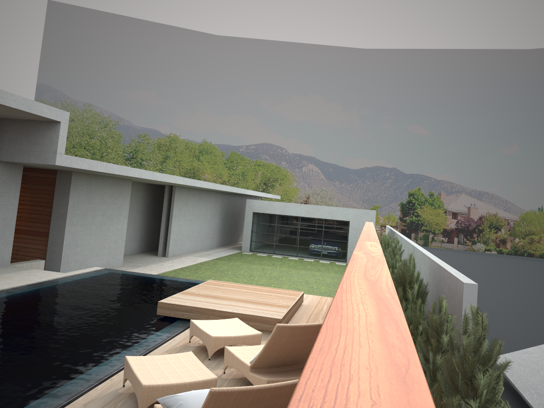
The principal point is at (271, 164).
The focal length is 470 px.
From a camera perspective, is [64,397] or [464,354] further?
[64,397]

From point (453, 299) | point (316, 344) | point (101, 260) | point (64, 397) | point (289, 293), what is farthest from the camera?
point (101, 260)

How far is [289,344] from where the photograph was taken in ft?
15.1

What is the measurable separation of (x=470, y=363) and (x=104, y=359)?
13.1 feet

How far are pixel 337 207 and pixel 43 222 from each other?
1472 cm

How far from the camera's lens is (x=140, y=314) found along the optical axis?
752 centimetres

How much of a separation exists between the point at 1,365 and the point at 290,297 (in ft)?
16.3

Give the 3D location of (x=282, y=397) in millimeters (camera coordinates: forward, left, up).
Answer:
(3052, -71, -1511)

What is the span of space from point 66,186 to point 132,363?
9.39 m

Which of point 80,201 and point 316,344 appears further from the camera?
point 80,201

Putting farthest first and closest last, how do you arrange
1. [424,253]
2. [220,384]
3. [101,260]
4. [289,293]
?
[101,260], [424,253], [289,293], [220,384]

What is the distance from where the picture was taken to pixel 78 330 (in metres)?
6.39

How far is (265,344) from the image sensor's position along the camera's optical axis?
14.9 ft

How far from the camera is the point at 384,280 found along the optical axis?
142cm

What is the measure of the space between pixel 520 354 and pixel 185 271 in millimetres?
10472

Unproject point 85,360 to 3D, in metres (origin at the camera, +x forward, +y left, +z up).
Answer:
(5.32, 2.11, -2.22)

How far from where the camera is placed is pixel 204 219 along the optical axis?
23.3 meters

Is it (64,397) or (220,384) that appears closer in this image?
(64,397)

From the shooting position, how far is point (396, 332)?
2.62 ft

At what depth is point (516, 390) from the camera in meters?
8.18

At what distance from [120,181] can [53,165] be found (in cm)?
512

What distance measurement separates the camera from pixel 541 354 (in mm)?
9278

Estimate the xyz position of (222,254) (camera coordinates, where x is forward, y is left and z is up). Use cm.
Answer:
(2239, 234, -430)
